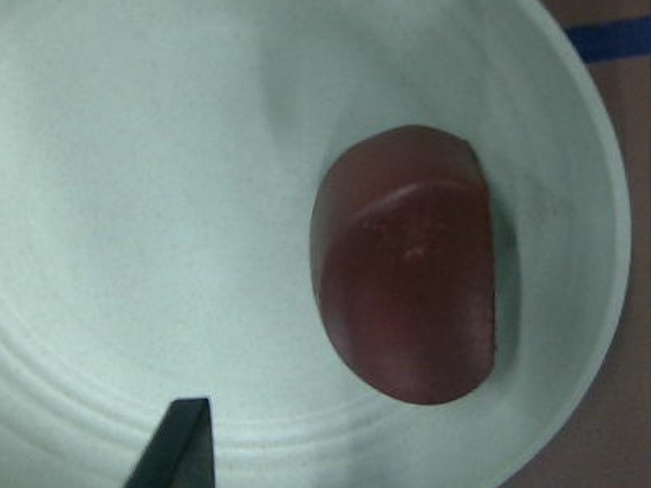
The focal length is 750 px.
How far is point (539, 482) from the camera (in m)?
0.241
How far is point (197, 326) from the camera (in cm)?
21.3
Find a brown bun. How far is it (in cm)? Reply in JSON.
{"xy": [407, 261], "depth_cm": 15.9}
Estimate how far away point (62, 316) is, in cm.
21.2
